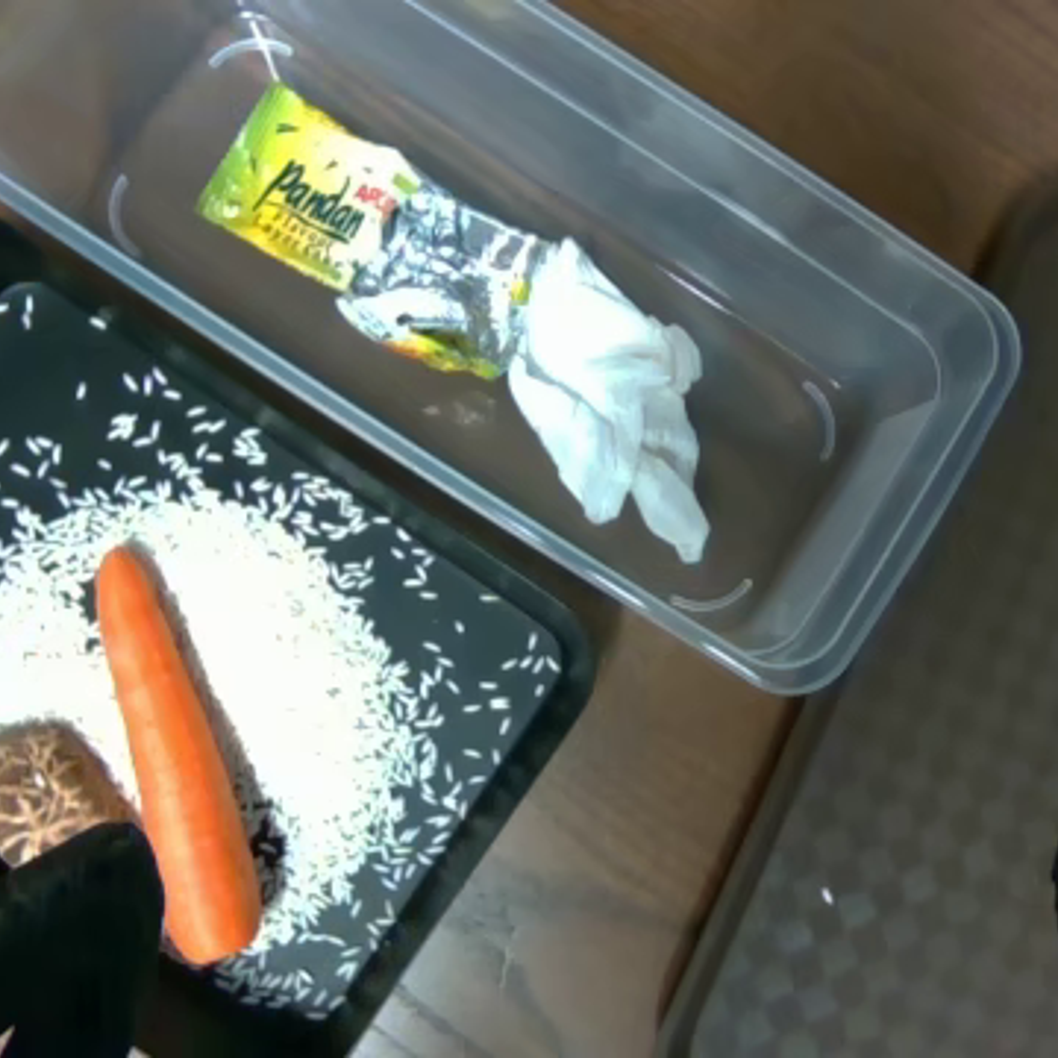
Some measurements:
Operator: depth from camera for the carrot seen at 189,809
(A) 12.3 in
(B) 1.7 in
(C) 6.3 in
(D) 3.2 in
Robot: A
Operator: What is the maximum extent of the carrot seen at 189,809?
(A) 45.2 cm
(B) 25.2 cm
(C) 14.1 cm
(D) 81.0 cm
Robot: C
